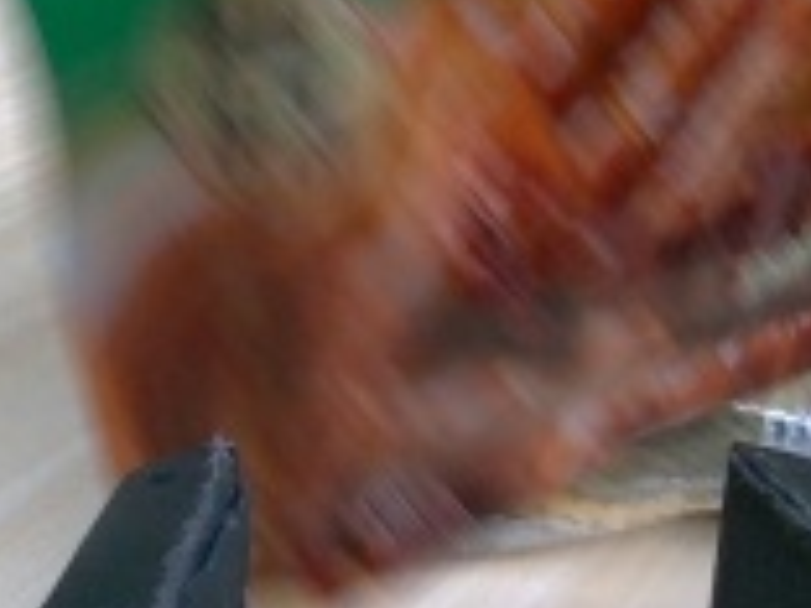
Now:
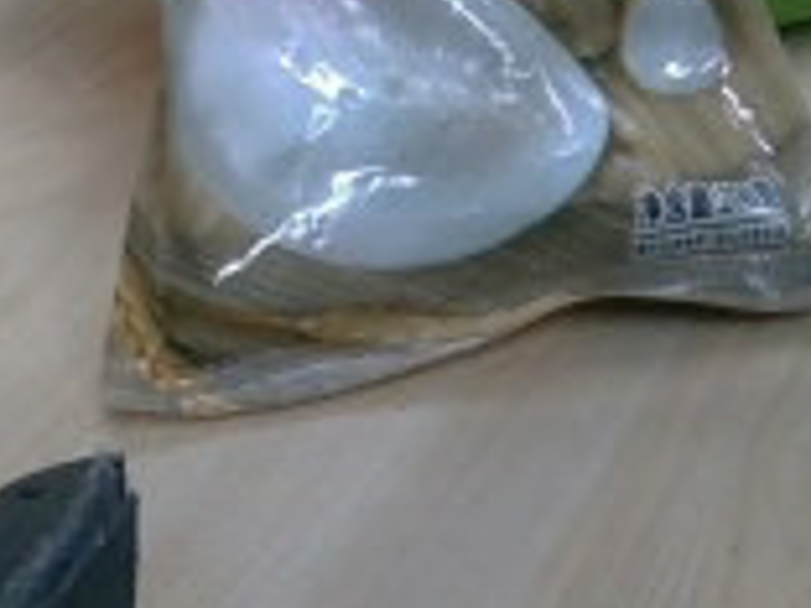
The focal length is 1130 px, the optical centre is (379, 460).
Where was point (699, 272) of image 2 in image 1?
out of view
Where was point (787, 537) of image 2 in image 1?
out of view
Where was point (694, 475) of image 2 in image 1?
out of view
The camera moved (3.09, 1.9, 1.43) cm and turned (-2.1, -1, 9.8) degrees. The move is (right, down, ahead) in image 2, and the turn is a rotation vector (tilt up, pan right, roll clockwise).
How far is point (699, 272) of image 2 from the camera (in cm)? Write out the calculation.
Same point in image 1: out of view, so can't triangulate
Estimated depth ≈ 21.4 cm
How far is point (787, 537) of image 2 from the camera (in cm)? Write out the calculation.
Same point in image 1: out of view, so can't triangulate
Estimated depth ≈ 19.2 cm
